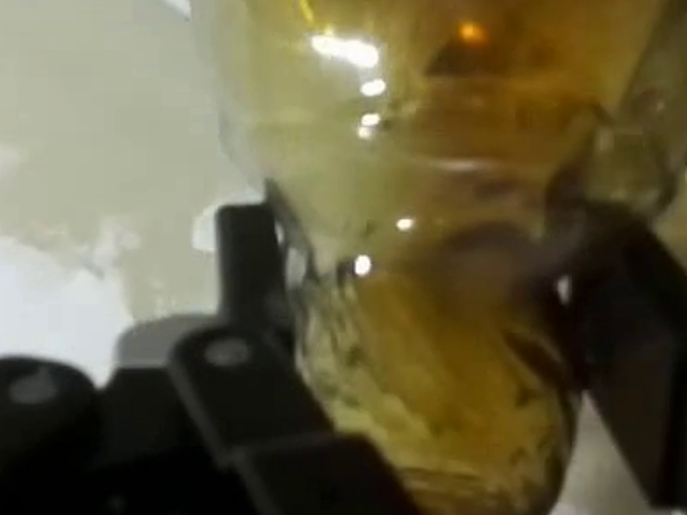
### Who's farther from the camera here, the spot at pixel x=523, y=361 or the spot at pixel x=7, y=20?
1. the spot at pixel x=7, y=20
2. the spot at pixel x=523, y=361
1. the spot at pixel x=7, y=20

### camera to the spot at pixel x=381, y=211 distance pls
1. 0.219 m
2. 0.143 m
2. 0.143 m

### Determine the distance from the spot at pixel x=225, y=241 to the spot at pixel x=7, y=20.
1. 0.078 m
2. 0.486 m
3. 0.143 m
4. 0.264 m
4. 0.264 m

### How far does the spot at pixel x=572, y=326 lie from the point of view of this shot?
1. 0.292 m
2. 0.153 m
2. 0.153 m

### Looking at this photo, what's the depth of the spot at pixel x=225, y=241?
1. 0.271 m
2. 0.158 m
2. 0.158 m

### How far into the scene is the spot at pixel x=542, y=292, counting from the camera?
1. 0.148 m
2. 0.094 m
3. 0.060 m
1. 0.148 m

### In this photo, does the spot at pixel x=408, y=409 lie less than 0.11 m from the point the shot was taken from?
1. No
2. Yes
1. No

